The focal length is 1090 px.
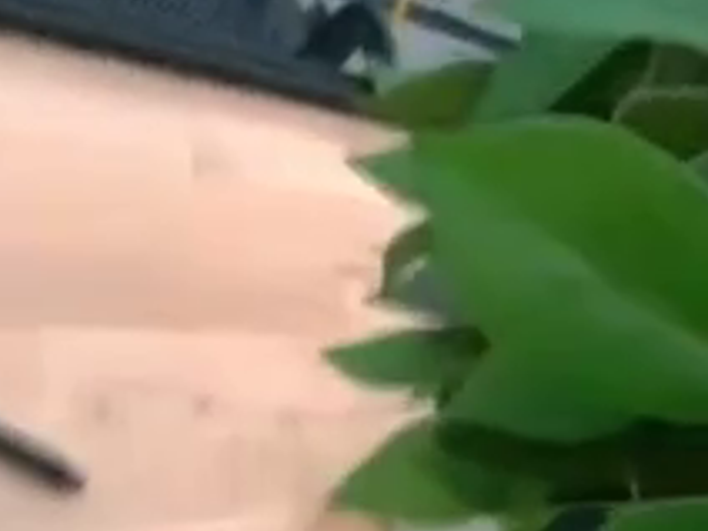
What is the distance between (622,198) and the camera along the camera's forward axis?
10.3cm

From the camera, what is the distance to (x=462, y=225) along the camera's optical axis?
0.110 m

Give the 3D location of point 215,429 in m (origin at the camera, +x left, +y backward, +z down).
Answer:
(0.062, -0.535, 0.078)

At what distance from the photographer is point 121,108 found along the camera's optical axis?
61.3 cm

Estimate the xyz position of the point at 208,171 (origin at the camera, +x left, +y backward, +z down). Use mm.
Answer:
(73, -628, -49)

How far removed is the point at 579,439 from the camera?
0.368ft

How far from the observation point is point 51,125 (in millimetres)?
577

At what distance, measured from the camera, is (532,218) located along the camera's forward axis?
10.7cm

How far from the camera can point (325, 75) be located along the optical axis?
28.56 inches

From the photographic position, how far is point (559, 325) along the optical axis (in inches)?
4.18

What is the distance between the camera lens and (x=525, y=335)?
0.355ft

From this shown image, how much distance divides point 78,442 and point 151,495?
37mm

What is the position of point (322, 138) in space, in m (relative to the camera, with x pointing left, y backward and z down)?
(0.015, -0.708, -0.078)
